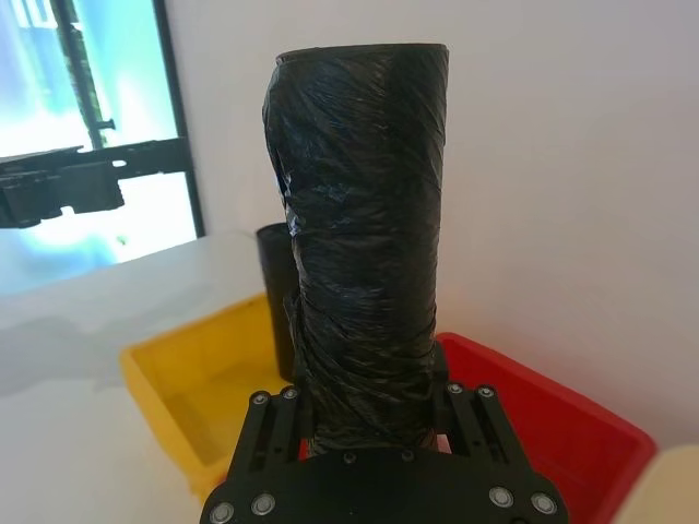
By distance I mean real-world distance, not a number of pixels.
[INFO] est. distance the spot at (228, 26) to the spot at (40, 110): 1936 mm
[INFO] lens-to-spot at (228, 26) distance: 630 mm
[INFO] range the spot at (668, 354) to the spot at (593, 211): 121 mm
[INFO] the spot at (173, 280) distance from viewpoint: 648 mm
[INFO] the spot at (173, 280) ↔ the spot at (540, 32) distance: 561 mm
